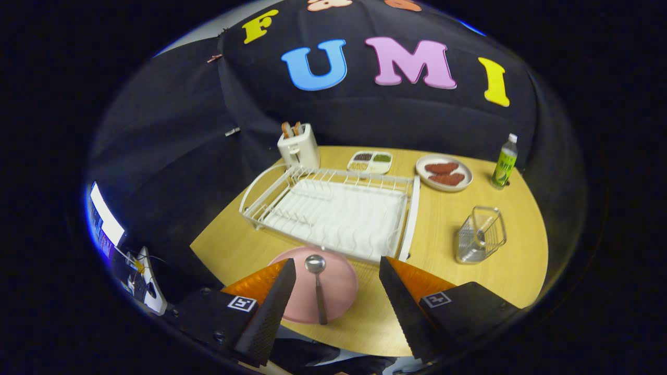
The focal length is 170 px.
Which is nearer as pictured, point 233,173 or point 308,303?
point 308,303

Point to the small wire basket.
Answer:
[479, 236]

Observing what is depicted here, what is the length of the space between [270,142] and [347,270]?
3.080ft

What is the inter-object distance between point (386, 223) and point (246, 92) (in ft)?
3.290

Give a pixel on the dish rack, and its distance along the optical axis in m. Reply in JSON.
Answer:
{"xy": [333, 211], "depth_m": 0.442}

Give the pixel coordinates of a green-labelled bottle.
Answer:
[505, 161]

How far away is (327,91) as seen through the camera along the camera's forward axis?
0.618m

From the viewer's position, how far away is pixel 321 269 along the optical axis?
1.023 ft

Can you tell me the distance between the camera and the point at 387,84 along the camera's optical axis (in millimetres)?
517

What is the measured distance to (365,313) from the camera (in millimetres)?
224

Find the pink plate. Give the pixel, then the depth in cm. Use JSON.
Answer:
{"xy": [338, 291], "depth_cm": 27.0}

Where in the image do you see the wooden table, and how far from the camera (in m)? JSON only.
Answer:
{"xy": [445, 267], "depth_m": 0.266}

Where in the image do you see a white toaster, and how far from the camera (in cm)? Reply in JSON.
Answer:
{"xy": [299, 147], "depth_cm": 52.4}

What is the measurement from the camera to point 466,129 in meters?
0.525

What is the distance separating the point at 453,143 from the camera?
0.601 m

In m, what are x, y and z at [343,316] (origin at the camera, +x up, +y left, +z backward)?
(-0.252, -0.012, -0.228)

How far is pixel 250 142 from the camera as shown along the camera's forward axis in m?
0.912

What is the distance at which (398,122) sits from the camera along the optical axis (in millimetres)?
633

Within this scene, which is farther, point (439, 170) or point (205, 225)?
point (205, 225)

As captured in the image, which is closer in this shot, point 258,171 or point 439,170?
point 439,170

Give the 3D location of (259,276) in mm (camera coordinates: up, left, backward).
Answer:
(-71, 58, -104)

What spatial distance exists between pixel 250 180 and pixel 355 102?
83.8cm

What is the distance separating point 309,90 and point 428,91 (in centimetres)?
51.2
